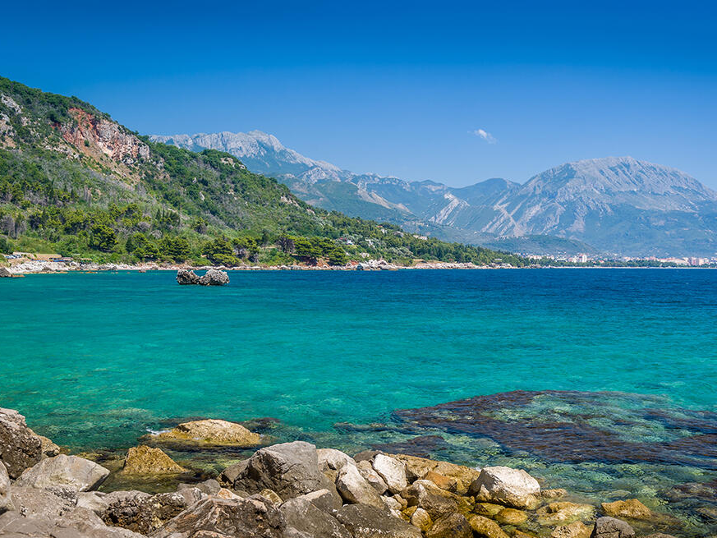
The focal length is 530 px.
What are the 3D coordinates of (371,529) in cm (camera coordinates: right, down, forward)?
(28, 544, 1112)

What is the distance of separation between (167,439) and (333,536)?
9.20 meters

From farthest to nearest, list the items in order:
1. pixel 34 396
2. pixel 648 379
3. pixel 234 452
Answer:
pixel 648 379
pixel 34 396
pixel 234 452

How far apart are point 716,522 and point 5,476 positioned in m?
14.7

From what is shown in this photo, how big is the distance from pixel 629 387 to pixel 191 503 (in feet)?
77.0

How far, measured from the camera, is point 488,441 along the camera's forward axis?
58.7 ft

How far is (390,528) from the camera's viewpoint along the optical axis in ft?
36.8

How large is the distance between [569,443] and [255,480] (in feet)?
34.9

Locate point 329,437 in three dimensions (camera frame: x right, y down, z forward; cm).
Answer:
(-100, 591, 1873)

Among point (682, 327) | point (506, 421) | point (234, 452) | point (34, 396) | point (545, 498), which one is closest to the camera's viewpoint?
point (545, 498)

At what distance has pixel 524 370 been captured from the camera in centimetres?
3081

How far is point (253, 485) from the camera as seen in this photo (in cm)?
1252

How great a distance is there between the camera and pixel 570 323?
55357 millimetres

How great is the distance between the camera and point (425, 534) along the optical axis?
11.5m

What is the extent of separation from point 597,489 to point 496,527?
4.07 meters

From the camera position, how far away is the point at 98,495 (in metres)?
11.1

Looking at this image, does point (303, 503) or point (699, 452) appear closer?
point (303, 503)

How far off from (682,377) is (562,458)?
58.2 ft

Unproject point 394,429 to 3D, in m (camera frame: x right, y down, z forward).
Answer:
(1.34, 5.95, 19.61)

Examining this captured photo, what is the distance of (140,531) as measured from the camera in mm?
10339

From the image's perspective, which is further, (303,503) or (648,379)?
(648,379)

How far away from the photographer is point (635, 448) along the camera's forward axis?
1703cm

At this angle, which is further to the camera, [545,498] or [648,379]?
[648,379]
